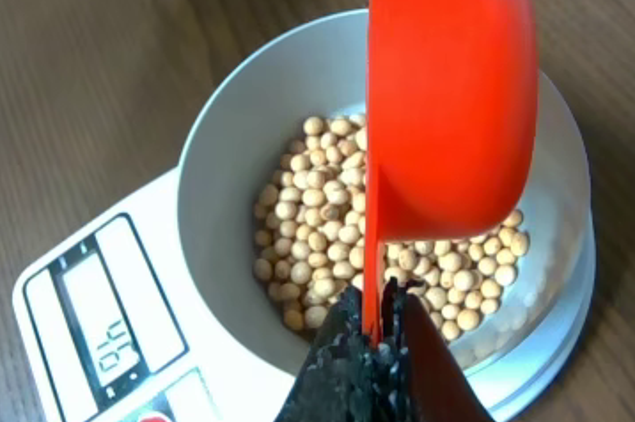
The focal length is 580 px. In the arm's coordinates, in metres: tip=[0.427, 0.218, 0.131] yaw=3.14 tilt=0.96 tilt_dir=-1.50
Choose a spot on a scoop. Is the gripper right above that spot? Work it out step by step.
Scoop: at (454, 91)
Spot straight below the gripper: (396, 420)
Error right in the picture ≈ 0.018 m
Error up in the picture ≈ 0.038 m
Picture right, in the arm's axes = (cos(yaw), sin(yaw)) = (cos(3.14), sin(3.14)) = (-1.000, 0.002)
Picture up, in the arm's axes = (-sin(yaw), cos(yaw)) = (-0.002, -1.000)
Move = error right × picture right + error up × picture up = 0.018 × (-1.000, 0.002) + 0.038 × (-0.002, -1.000) = (-0.018, -0.038) m
New position = tip + move = (0.427, 0.218) + (-0.018, -0.038) = (0.409, 0.180) m
Length of the move = √((-0.018)² + (-0.038)²) = 0.042 m
Lined up (within 0.02 m)? 0.042 ≥ 0.02, so no
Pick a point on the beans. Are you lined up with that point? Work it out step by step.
Beans: at (321, 242)
Spot straight below the gripper: (396, 420)
Error right in the picture ≈ -0.021 m
Error up in the picture ≈ 0.050 m
Picture right, in the arm's axes = (cos(yaw), sin(yaw)) = (cos(3.14), sin(3.14)) = (-1.000, 0.002)
Picture up, in the arm's axes = (-sin(yaw), cos(yaw)) = (-0.002, -1.000)
Move = error right × picture right + error up × picture up = -0.021 × (-1.000, 0.002) + 0.050 × (-0.002, -1.000) = (0.021, -0.050) m
New position = tip + move = (0.427, 0.218) + (0.021, -0.050) = (0.448, 0.168) m
Length of the move = √(0.021² + (-0.050)²) = 0.054 m
Lined up (within 0.02 m)? 0.054 ≥ 0.02, so no
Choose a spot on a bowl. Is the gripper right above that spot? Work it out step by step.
Bowl: at (215, 171)
Spot straight below the gripper: (396, 420)
Error right in the picture ≈ -0.054 m
Error up in the picture ≈ 0.068 m
Picture right, in the arm's axes = (cos(yaw), sin(yaw)) = (cos(3.14), sin(3.14)) = (-1.000, 0.002)
Picture up, in the arm's axes = (-sin(yaw), cos(yaw)) = (-0.002, -1.000)
Move = error right × picture right + error up × picture up = -0.054 × (-1.000, 0.002) + 0.068 × (-0.002, -1.000) = (0.054, -0.068) m
New position = tip + move = (0.427, 0.218) + (0.054, -0.068) = (0.481, 0.150) m
Length of the move = √(0.054² + (-0.068)²) = 0.087 m
Lined up (within 0.02 m)? 0.087 ≥ 0.02, so no
